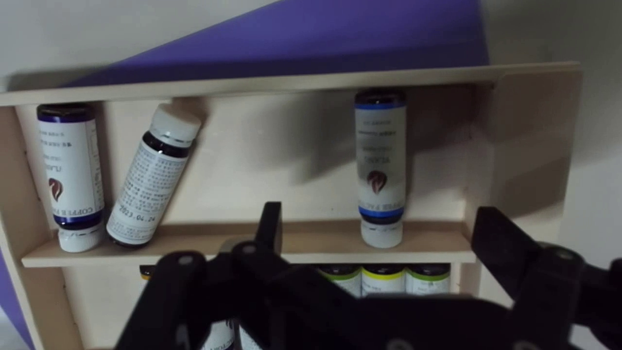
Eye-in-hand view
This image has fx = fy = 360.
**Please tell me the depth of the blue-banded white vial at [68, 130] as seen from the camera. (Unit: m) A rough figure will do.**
0.17

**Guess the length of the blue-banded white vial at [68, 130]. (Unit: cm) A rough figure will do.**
7

